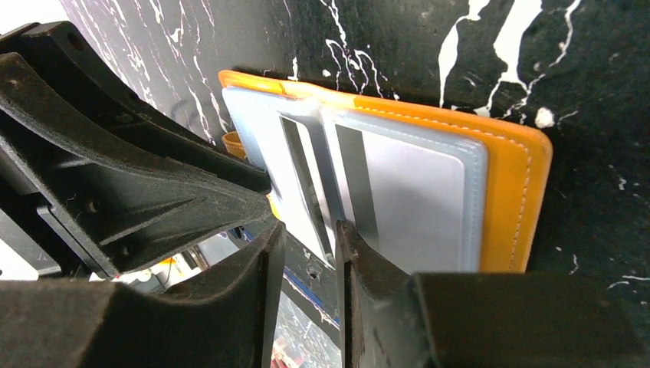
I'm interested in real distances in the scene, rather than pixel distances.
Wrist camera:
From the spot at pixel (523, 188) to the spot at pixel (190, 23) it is 18.4 cm.
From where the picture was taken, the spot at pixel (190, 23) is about 18.2 cm away.
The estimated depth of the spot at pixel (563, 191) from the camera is 7.9 cm.
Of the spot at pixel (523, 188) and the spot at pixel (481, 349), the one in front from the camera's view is the spot at pixel (481, 349).
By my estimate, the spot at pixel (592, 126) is 6.8 cm from the camera.
